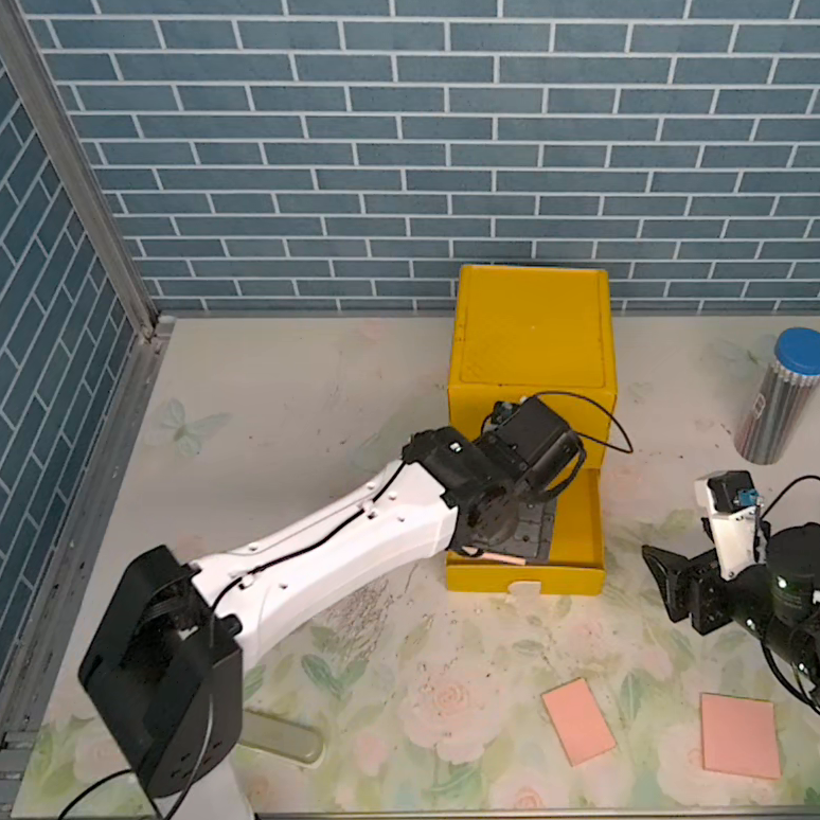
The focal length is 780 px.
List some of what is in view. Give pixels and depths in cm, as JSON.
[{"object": "translucent green eraser block", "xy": [301, 743], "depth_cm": 80.0}, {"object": "blue-capped striped cylinder", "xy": [776, 411], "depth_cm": 98.2}]
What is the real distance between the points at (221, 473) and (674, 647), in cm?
64.7
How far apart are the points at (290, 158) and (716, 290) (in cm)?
67.7
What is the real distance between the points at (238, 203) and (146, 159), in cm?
12.9
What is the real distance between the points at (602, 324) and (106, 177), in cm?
70.9
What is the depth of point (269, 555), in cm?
48.8
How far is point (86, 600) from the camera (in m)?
0.94
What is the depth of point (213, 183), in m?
1.09
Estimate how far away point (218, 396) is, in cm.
113.1
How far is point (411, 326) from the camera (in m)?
1.25
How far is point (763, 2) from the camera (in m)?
0.90
